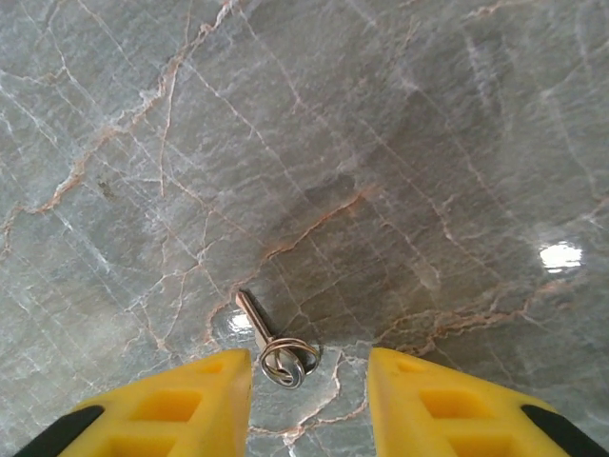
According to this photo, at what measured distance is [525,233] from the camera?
75 millimetres

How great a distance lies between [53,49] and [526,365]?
0.136 m

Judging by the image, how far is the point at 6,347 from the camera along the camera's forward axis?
5.44 inches

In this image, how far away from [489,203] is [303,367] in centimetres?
6.3

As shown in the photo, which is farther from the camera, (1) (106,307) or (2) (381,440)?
(1) (106,307)

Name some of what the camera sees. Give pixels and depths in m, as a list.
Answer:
- key (265, 334): 0.100 m

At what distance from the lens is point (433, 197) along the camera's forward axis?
7.8 cm

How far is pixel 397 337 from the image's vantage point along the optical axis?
0.091m

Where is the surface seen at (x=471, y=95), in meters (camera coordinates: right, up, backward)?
(0.031, 0.024, -0.070)

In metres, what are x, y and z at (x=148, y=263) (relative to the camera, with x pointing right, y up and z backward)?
(-0.045, -0.011, -0.105)

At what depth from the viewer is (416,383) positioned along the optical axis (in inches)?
2.85

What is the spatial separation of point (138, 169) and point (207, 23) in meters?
0.040

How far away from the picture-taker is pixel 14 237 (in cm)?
11.8

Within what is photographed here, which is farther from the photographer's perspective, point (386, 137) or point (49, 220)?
point (49, 220)

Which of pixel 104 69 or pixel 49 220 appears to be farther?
pixel 49 220

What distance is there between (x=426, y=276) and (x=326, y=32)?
2.19 inches

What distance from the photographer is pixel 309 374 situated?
0.102 metres

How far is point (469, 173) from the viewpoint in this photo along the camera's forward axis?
74mm
